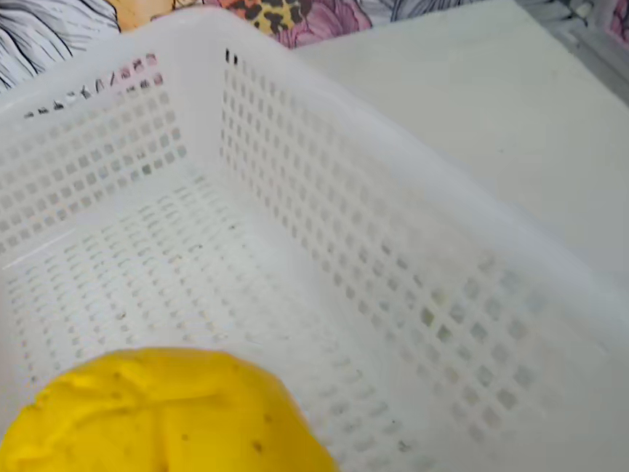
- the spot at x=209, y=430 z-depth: 70 millimetres.
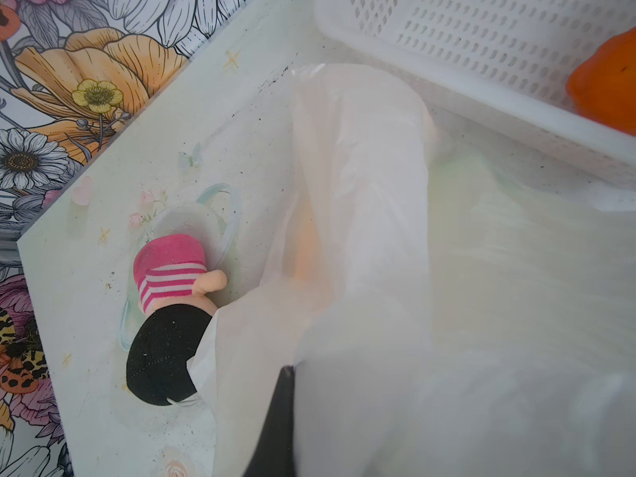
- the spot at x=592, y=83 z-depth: 217 millimetres.
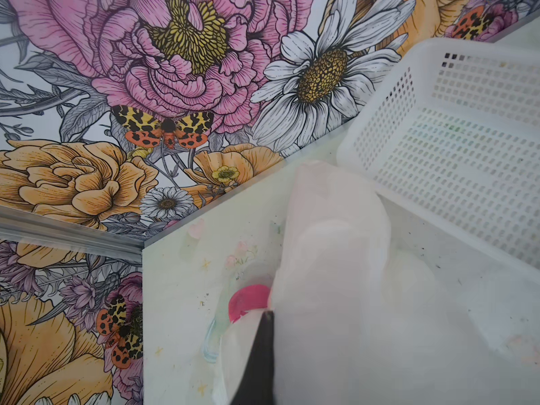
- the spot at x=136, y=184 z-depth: 499 millimetres.
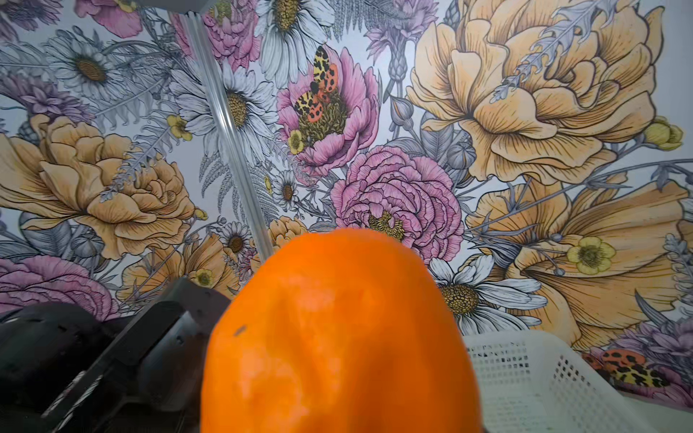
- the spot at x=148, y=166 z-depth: 627 millimetres.
